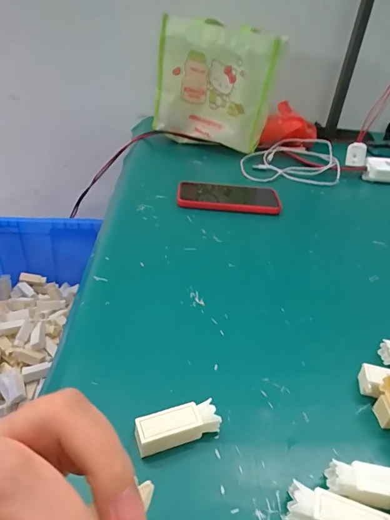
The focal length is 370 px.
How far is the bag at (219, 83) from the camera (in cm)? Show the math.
Endpoints: (158, 68), (272, 97)
Actual size ≈ 23.5 cm
Size in the image = √((272 − 158)² + (97 − 68)²) = 118 px
Depth = focal length × actual size ÷ size in the image = 370 × 23.5 ÷ 118 = 73.7 cm
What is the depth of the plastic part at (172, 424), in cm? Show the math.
Endpoints: (135, 440), (219, 415)
Actual size ≈ 6.5 cm
Size in the image = √((219 − 135)² + (440 − 415)²) = 88 px
Depth = focal length × actual size ÷ size in the image = 370 × 6.5 ÷ 88 = 27.3 cm
